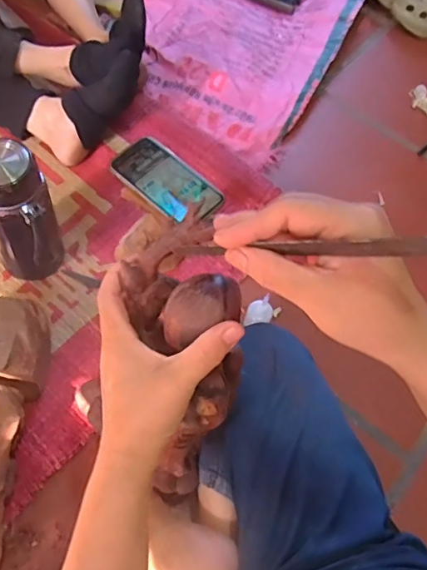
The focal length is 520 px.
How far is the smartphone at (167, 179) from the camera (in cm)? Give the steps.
Edge pixels: (124, 149), (207, 217)
Physical size across the view ~ 13.9 cm
Size in the image = sqrt((207 - 124)**2 + (217 - 149)**2) = 107 px
Distance from the camera = focal length * physical size / size in the image = 520 * 13.9 / 107 = 67.6 cm
